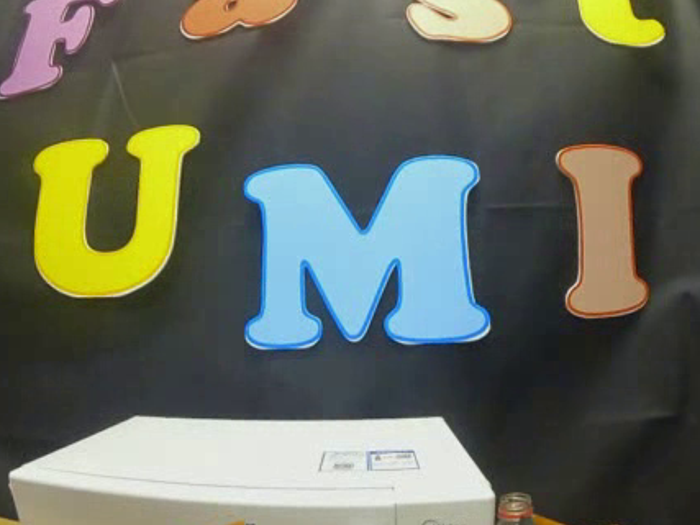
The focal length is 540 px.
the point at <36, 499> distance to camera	33.9 centimetres
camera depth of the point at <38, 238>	80.5 centimetres
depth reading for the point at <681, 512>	60.9 centimetres
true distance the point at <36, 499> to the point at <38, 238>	60.1 centimetres
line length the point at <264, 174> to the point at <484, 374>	46.5 centimetres
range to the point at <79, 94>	86.9 centimetres
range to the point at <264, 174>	79.8 centimetres
